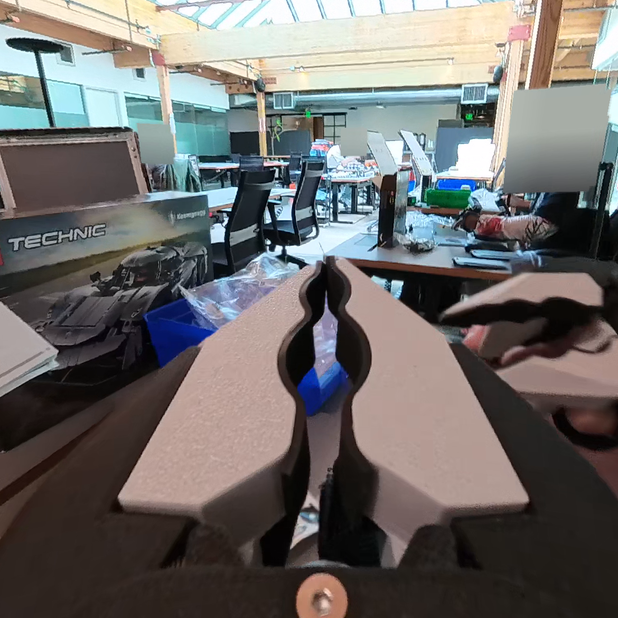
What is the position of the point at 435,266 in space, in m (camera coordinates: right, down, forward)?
(0.496, -0.170, 1.636)

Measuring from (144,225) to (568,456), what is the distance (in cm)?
63.8

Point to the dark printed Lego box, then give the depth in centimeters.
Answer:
[82, 267], 54.9 centimeters

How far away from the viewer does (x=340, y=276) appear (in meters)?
0.120

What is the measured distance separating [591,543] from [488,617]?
0.021 metres

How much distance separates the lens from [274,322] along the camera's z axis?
0.336ft

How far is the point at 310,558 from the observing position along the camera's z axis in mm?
367

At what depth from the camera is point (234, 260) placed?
2.605 meters

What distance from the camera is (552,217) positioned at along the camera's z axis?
1836 millimetres

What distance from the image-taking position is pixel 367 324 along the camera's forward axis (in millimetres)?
102

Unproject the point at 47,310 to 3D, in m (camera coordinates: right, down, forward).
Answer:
(-0.310, 0.001, 0.521)

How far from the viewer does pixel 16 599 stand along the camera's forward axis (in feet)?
0.180

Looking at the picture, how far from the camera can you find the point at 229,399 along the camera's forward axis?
8.2cm

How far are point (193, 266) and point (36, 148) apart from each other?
0.367 metres

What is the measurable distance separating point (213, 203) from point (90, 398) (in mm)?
2556
